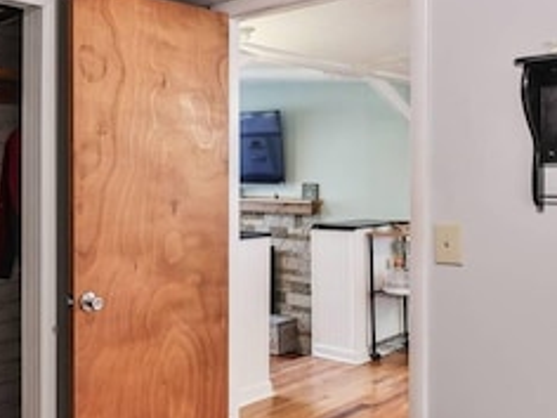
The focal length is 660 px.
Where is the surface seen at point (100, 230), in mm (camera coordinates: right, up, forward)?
(-687, -81, 2449)

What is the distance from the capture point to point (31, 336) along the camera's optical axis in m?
2.50

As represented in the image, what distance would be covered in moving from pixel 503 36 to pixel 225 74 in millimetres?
1172

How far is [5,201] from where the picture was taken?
8.86 ft

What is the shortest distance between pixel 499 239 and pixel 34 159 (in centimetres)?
164

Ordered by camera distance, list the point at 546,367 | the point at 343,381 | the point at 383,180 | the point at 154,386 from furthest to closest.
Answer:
the point at 383,180
the point at 343,381
the point at 154,386
the point at 546,367

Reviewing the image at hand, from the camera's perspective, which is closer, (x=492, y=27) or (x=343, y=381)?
(x=492, y=27)

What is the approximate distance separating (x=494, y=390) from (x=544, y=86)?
941mm

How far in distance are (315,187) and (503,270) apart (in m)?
4.33

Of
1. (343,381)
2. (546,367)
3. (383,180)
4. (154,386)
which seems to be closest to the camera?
(546,367)

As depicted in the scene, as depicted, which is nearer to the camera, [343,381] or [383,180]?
[343,381]

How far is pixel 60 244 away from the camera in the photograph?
2.52 m

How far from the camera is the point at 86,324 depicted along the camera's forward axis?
2.42m

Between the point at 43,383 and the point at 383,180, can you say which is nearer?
the point at 43,383

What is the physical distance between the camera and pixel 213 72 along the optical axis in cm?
289

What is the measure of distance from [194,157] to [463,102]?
3.53 feet

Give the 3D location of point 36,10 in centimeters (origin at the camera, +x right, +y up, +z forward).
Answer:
(-94, 77, 243)

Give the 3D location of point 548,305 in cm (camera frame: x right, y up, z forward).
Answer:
(76, -28, 218)

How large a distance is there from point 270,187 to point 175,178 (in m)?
4.15

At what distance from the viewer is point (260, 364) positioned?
14.0 ft

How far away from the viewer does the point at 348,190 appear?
649cm

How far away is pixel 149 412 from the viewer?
267 cm

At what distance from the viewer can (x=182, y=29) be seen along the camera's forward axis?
2747 mm
